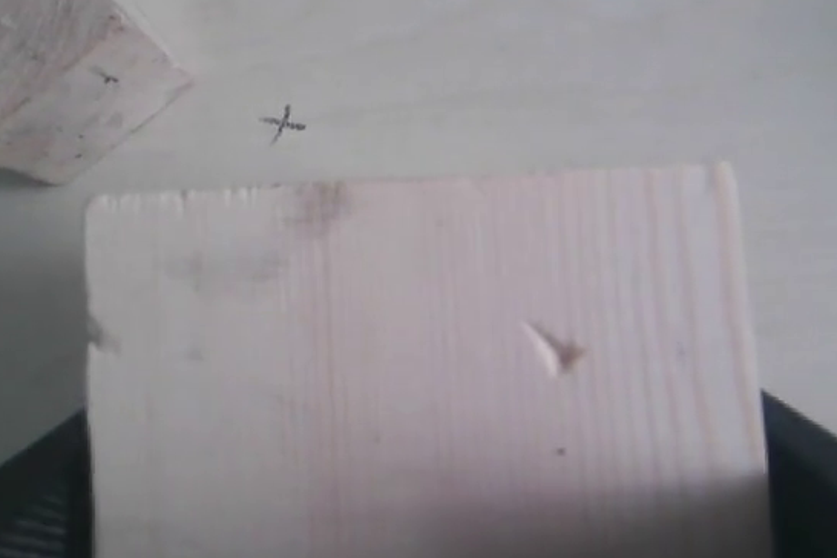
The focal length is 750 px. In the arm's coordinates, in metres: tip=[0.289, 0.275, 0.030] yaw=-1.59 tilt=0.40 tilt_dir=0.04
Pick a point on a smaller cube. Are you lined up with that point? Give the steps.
Smaller cube: at (36, 37)
Where the gripper would land: (427, 433)
Gap right in the image ≈ -0.071 m
Gap up in the image ≈ 0.067 m
Image right, in the arm's axes = (cos(yaw), sin(yaw)) = (cos(-1.59), sin(-1.59)) = (-0.019, -1.000)
Image up, in the arm's axes = (-sin(yaw), cos(yaw)) = (1.000, -0.019)
Move = gap right × image right + gap up × image up = -0.071 × (-0.019, -1.000) + 0.067 × (1.000, -0.019) = (0.068, 0.070) m
Goal = tip + move = (0.289, 0.275) + (0.068, 0.070) = (0.357, 0.345) m
Distance to move = √(0.068² + 0.070²) = 0.098 m
Lined up (within 0.02 m)? 0.098 ≥ 0.02, so no
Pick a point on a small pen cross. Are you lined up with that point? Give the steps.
Small pen cross: at (285, 123)
Where the gripper would land: (427, 433)
Gap right in the image ≈ -0.033 m
Gap up in the image ≈ 0.058 m
Image right, in the arm's axes = (cos(yaw), sin(yaw)) = (cos(-1.59), sin(-1.59)) = (-0.019, -1.000)
Image up, in the arm's axes = (-sin(yaw), cos(yaw)) = (1.000, -0.019)
Move = gap right × image right + gap up × image up = -0.033 × (-0.019, -1.000) + 0.058 × (1.000, -0.019) = (0.059, 0.032) m
Goal = tip + move = (0.289, 0.275) + (0.059, 0.032) = (0.348, 0.307) m
Distance to move = √(0.059² + 0.032²) = 0.067 m
Lined up (within 0.02 m)? 0.067 ≥ 0.02, so no
